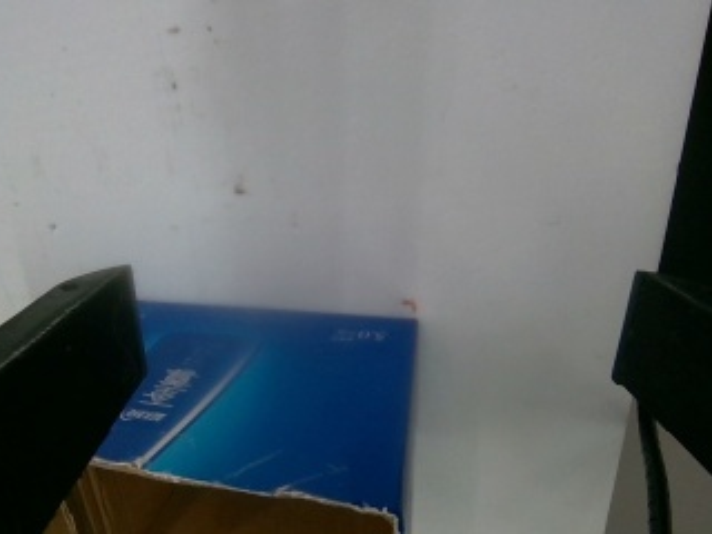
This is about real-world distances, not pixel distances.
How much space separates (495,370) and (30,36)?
0.378 meters

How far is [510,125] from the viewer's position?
277 millimetres

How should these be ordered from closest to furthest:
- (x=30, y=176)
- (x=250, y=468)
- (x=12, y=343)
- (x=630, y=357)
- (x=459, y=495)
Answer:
(x=12, y=343)
(x=630, y=357)
(x=250, y=468)
(x=30, y=176)
(x=459, y=495)

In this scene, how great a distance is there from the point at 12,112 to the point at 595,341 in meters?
0.421

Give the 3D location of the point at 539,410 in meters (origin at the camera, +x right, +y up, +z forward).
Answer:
(0.126, -0.099, 0.339)

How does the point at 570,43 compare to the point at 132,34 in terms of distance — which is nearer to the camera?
the point at 570,43

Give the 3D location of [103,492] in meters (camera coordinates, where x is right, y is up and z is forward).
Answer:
(-0.130, -0.116, 0.239)

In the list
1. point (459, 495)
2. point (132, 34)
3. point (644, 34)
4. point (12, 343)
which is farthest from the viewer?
point (459, 495)

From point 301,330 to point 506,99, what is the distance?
0.184 m

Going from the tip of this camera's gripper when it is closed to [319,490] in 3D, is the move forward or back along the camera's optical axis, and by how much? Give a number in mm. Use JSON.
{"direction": "forward", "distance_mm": 74}

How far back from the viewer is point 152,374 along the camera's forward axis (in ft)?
0.869

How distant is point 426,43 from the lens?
0.269m

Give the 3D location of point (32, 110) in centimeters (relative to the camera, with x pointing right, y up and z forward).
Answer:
(-22.3, 10.8, 31.8)

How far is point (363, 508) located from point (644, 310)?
0.434ft

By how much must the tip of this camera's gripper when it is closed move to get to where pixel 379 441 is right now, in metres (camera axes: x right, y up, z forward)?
(0.007, -0.070, 0.103)

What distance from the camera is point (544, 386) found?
33.2 centimetres

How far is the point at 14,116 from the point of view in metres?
0.322

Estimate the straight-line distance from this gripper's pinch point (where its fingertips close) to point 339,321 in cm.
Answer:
21.4

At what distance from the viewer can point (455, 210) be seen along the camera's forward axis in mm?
299

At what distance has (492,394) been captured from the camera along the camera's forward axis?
34.0cm

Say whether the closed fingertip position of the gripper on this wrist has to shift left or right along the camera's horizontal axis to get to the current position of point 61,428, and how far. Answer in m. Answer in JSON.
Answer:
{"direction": "left", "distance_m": 0.047}

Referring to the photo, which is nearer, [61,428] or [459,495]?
[61,428]

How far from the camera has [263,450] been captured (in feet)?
0.685

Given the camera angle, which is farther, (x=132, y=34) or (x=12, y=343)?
(x=132, y=34)

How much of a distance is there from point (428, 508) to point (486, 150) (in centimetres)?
27.8

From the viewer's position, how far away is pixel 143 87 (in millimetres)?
301

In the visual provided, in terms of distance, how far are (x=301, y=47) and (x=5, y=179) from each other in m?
0.243
